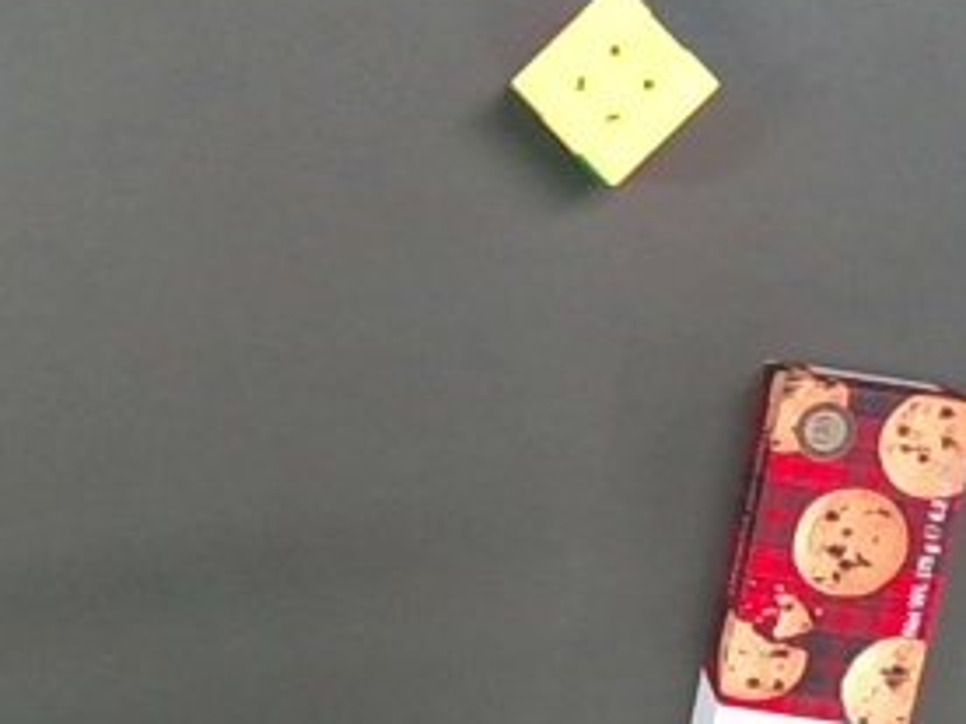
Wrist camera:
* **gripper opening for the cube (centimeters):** 5.8
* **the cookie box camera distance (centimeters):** 57.0
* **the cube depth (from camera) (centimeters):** 51.3
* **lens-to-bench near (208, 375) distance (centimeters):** 58.8
